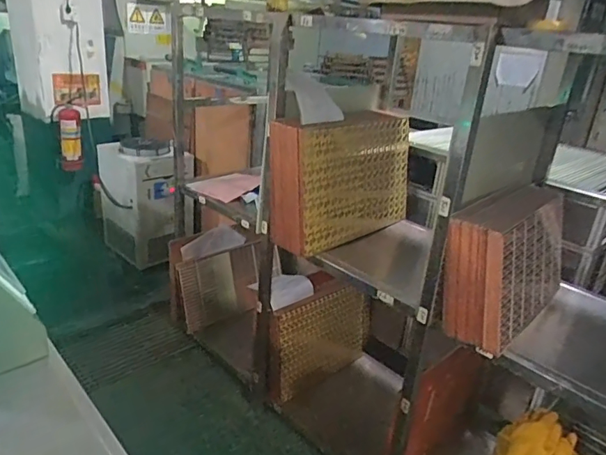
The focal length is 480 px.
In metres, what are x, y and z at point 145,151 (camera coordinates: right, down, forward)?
(-0.819, -0.395, 2.473)

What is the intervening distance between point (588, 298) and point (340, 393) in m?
0.924

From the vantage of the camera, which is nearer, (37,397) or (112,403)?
(37,397)

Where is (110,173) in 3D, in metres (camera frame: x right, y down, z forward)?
(-0.990, -0.276, 2.447)

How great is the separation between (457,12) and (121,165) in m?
1.826

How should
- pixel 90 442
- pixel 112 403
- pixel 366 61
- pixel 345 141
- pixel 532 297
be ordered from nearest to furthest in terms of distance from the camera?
pixel 90 442
pixel 532 297
pixel 345 141
pixel 112 403
pixel 366 61

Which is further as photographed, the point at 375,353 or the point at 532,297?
the point at 375,353

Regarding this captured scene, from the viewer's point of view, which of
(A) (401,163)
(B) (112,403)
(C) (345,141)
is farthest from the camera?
(B) (112,403)

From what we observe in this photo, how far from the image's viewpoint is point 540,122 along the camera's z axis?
4.343ft

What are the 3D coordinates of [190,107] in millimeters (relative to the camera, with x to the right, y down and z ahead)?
(-588, -626, 2487)

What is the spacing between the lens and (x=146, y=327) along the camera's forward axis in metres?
2.228

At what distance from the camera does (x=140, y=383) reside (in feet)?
6.640

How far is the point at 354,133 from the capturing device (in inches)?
60.17

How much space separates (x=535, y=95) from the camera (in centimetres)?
256.2

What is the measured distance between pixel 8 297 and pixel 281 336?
119.3cm

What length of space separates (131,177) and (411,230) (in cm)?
140.8

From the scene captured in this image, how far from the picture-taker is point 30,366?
665mm

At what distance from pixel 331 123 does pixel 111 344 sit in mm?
1497

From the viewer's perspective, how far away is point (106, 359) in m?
2.139

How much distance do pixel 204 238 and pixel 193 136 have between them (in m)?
0.674

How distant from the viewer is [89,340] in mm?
2254

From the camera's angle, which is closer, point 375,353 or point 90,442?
point 90,442

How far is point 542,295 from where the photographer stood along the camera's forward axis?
128.9 cm
